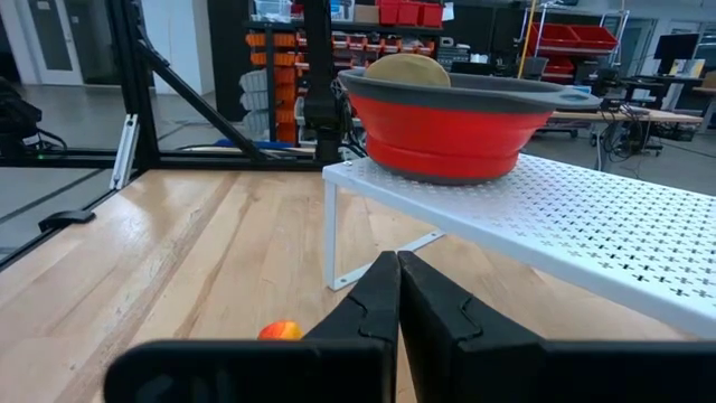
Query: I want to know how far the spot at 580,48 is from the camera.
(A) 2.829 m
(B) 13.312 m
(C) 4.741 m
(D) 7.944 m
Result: C
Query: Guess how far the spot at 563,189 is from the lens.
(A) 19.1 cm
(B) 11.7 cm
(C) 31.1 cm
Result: C
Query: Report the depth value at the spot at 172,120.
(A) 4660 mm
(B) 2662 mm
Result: A
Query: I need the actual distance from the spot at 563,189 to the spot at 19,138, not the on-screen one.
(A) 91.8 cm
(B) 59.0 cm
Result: A
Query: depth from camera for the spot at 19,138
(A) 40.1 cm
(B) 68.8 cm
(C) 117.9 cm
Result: B
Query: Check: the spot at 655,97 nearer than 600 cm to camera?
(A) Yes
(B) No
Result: A
